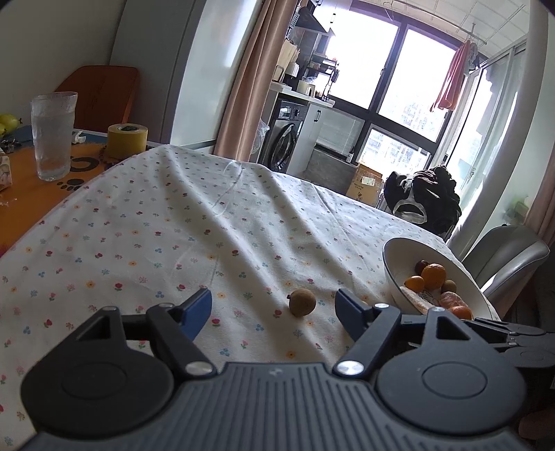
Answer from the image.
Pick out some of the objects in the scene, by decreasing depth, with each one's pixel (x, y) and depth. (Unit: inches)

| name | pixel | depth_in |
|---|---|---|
| cardboard box | [365, 187] | 93.3 |
| black washing machine | [288, 118] | 68.8 |
| pink towel | [447, 98] | 59.5 |
| beige curtain | [242, 114] | 44.9 |
| black jacket | [433, 188] | 43.1 |
| brown chair | [106, 93] | 29.6 |
| yellow tape roll | [125, 141] | 14.9 |
| brown round fruit | [419, 266] | 13.8 |
| white bowl | [400, 255] | 13.7 |
| brown round fruit | [449, 285] | 12.6 |
| brown round fruit | [434, 275] | 12.3 |
| brown round fruit | [416, 283] | 11.9 |
| brown round fruit | [461, 312] | 9.3 |
| brown round fruit | [302, 301] | 8.7 |

